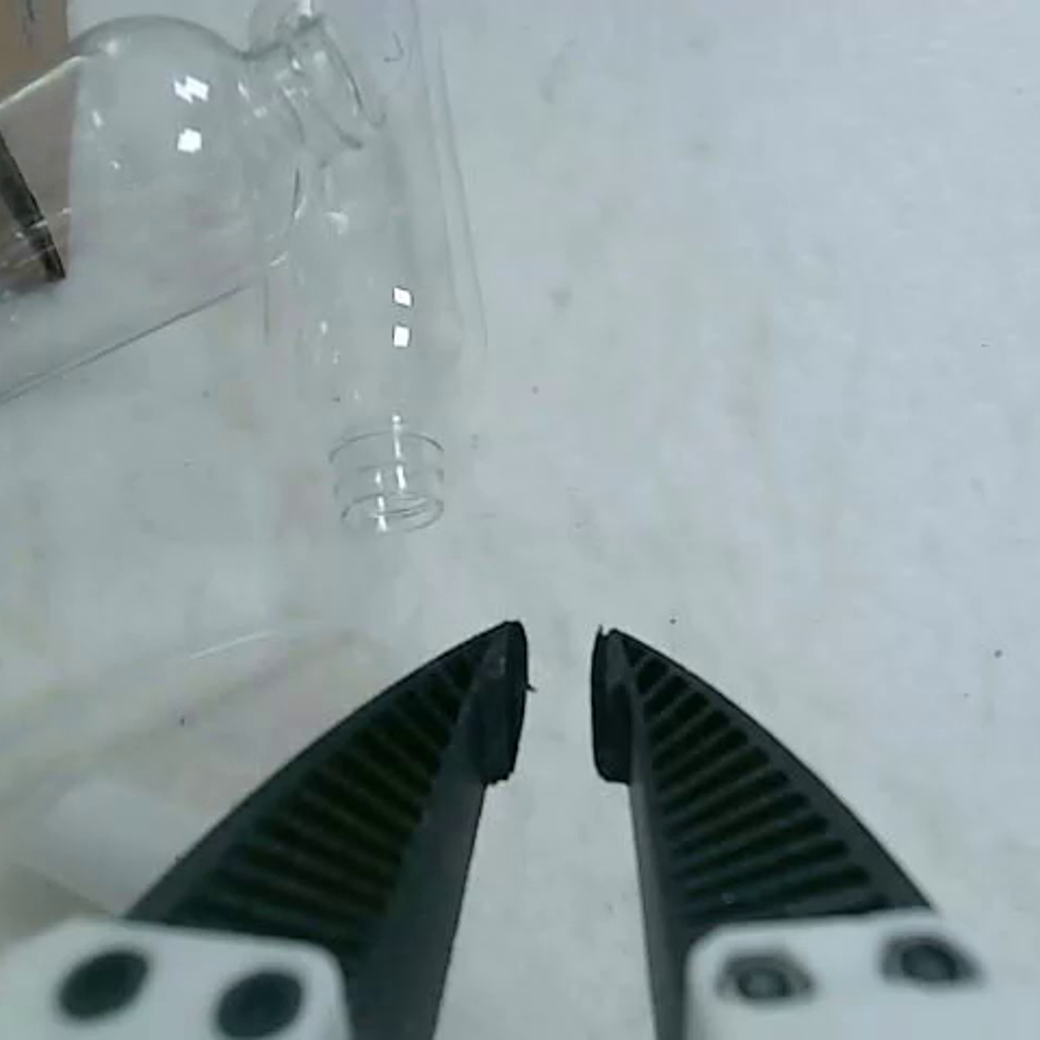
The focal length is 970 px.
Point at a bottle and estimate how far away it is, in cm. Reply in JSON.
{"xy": [187, 150], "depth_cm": 21.7}
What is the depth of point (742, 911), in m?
0.086
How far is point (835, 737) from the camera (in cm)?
18.8
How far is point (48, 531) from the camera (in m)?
0.184
